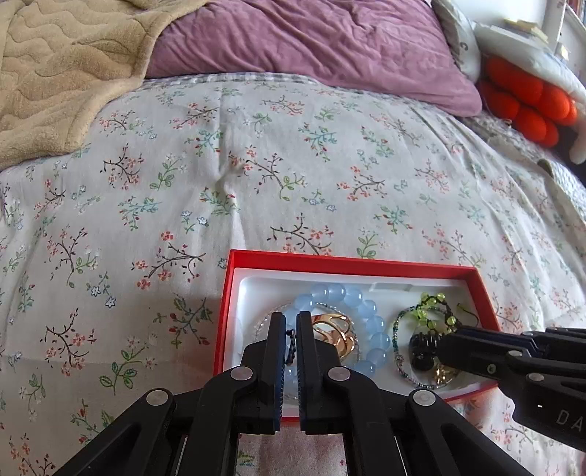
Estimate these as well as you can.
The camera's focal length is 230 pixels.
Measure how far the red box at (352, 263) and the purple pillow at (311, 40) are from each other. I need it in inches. 19.8 inches.
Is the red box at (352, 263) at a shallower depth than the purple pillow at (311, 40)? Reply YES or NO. YES.
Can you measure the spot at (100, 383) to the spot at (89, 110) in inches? 13.6 inches.
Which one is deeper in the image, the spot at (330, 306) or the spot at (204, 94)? The spot at (204, 94).
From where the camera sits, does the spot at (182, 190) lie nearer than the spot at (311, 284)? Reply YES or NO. NO.
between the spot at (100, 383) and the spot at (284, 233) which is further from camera The spot at (284, 233).
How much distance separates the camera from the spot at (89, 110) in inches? 10.0 inches.
